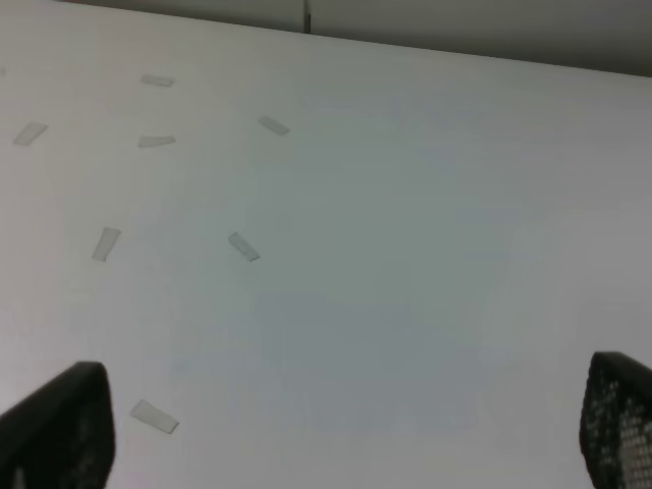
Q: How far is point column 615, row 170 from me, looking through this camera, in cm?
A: Close to 52.3cm.
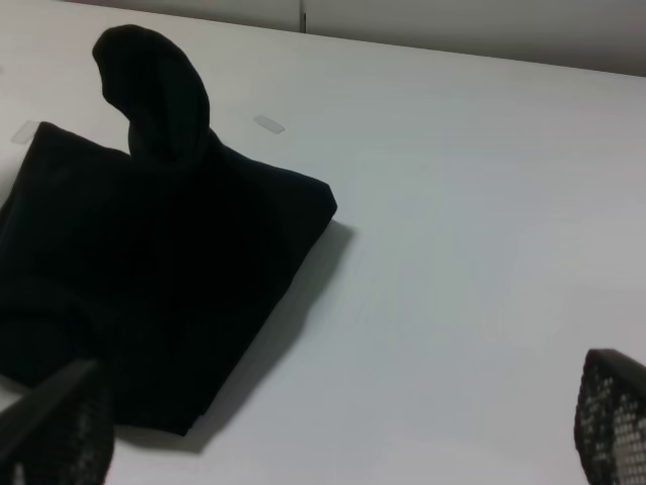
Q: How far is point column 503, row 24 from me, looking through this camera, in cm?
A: Close to 64.0cm.
